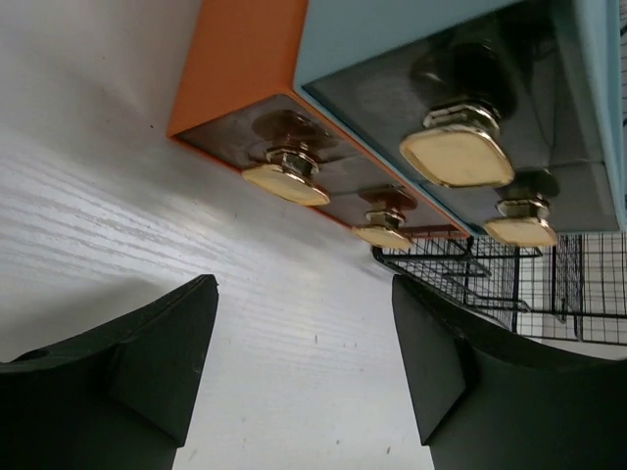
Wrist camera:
distance from point (296, 38) to point (472, 164) (cm): 6.7
point (472, 164) camera depth (cm): 11.5
point (30, 172) camera distance (cm): 12.7
more remote of point (547, 323) and point (296, 38): point (547, 323)
point (417, 391) depth (cm): 11.2
